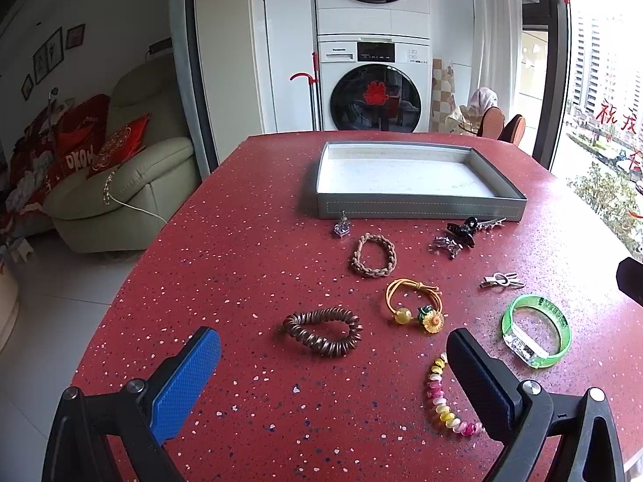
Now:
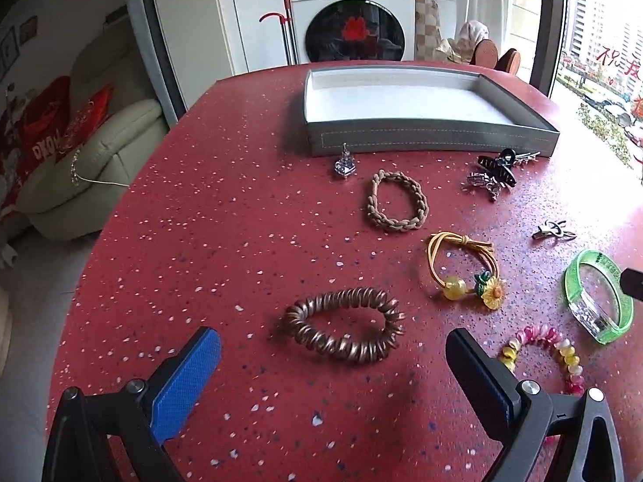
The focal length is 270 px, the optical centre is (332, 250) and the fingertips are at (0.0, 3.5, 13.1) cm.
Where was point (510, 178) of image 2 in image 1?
[470, 241]
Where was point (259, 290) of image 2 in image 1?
[270, 306]
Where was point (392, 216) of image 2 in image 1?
[368, 266]
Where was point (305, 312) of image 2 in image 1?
[298, 320]
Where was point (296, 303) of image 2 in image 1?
[294, 314]
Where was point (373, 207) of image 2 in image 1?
[356, 259]
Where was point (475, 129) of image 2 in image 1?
[450, 202]
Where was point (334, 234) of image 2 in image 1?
[326, 275]
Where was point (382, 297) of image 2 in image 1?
[348, 313]
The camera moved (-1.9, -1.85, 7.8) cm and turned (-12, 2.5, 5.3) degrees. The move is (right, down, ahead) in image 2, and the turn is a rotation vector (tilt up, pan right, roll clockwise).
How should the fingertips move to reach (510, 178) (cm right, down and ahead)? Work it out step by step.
Match in image 1: (470, 241)
Lens distortion: too large to triangulate
Depth ≈ 19.7 cm
Right of the camera ≈ 15.9 cm
Down from the camera ≈ -6.4 cm
From the fingertips = (right, down, depth) - fingertips = (15.9, -6.4, 19.7) - (0.0, 3.5, 13.1) = (15.9, -9.9, 6.6) cm
Between the fingers? no
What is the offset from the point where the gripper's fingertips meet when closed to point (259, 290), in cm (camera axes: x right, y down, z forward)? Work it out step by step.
Match in image 1: (270, 306)
Lens distortion: small
Corrected for the turn = (270, 306) rotated by (12, -2.5, -5.3) degrees = (262, 255)
Disparity in y = 255 - 290 = -35 px
Pixels from centre = 255 - 250 = 5 px
Depth = (focal length · move down - pixels from centre · move ahead) / disparity = (270 · (-1.85) - 5 · 7.8) / (-35) = (-499.5 - 39) / (-35) = -538.5 / (-35) = 15.4 cm
Right of the camera ≈ -4.3 cm
Down from the camera ≈ 2.4 cm
From the fingertips = (right, down, depth) - fingertips = (-4.3, 2.4, 15.4) - (0.0, 3.5, 13.1) = (-4.3, -1.1, 2.3) cm
Between the fingers? no
